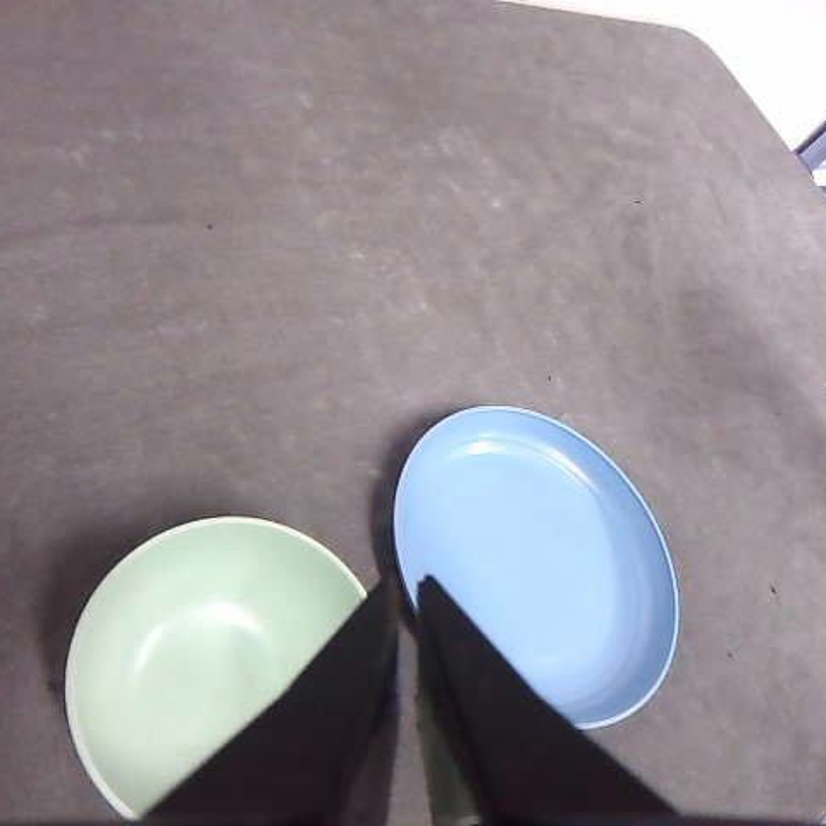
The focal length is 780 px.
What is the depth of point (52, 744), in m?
0.34
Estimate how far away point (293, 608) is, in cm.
39.0
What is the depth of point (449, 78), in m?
0.75
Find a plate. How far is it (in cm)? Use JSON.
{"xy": [517, 511], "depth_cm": 50.4}
